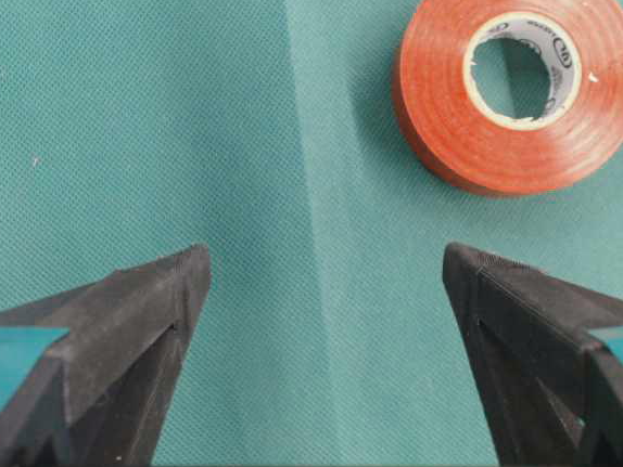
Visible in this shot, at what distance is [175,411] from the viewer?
218 mm

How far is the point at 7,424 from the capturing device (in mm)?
90

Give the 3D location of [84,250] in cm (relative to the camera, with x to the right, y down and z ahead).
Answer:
(-7.2, 0.6, 21.9)

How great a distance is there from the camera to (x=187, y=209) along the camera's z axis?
0.221 metres

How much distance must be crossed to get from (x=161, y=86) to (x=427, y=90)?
85mm

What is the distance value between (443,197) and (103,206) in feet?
0.359

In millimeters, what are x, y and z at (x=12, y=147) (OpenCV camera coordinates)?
(-96, -27, 219)

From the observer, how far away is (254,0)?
22.6cm

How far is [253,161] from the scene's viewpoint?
0.223 meters

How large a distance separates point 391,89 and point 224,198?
65mm

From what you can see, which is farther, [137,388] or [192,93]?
[192,93]

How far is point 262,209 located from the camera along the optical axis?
22.2 cm

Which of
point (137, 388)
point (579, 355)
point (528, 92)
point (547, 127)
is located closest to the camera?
point (579, 355)

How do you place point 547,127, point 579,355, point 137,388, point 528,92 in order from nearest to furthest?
point 579,355, point 137,388, point 547,127, point 528,92

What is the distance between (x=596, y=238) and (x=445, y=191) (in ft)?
0.172

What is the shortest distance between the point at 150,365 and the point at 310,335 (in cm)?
8.9

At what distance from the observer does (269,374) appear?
22.0cm

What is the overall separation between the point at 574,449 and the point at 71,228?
0.162m

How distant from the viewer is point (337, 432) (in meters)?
0.220

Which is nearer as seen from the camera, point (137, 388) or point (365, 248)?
point (137, 388)

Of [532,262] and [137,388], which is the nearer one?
[137,388]

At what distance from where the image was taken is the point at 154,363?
0.456 feet

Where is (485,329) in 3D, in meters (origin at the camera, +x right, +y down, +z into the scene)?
(0.035, 0.020, 0.140)
